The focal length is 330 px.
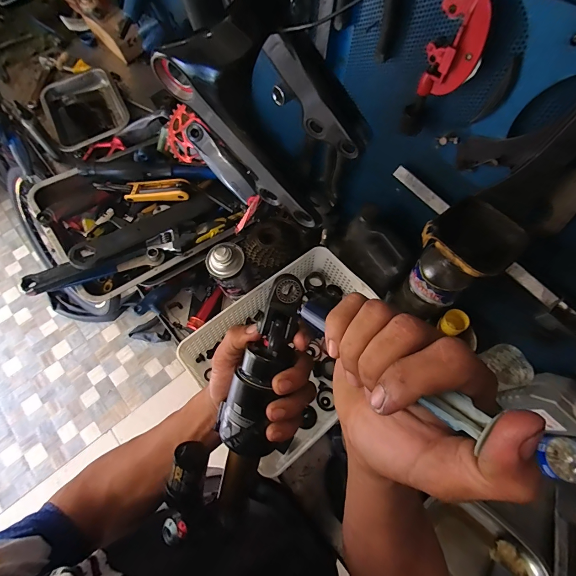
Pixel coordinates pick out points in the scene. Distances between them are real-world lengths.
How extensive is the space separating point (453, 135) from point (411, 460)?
369mm

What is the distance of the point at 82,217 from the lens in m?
0.637

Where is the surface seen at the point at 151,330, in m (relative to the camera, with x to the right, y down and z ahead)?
(-0.621, 0.194, 1.479)

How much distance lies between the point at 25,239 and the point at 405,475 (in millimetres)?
2152

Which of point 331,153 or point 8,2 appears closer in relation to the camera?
point 331,153

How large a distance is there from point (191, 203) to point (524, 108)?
0.522 metres

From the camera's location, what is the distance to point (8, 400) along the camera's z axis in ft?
4.455

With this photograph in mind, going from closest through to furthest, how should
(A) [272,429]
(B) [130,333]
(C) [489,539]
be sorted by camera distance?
(A) [272,429] → (C) [489,539] → (B) [130,333]

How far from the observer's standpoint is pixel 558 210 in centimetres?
36.2

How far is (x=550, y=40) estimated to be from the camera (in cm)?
28.1

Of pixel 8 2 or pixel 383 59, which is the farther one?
pixel 8 2

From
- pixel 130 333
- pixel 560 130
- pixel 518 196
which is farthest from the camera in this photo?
pixel 130 333

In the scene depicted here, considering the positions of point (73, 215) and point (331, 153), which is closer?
point (331, 153)

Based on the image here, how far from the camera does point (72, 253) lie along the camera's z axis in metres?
0.547

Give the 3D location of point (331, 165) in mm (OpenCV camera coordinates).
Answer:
(80, -225, 598)

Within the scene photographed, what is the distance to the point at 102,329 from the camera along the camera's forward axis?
1.516 metres

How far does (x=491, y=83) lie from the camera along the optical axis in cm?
33.0

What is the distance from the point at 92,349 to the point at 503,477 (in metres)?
1.661

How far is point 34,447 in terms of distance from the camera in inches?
51.05

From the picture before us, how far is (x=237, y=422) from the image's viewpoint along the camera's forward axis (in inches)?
10.88

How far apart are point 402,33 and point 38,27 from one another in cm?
119.3

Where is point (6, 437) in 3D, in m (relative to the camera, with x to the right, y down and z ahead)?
(-1.129, 0.599, 1.309)

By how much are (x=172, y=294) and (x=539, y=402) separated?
2.147ft
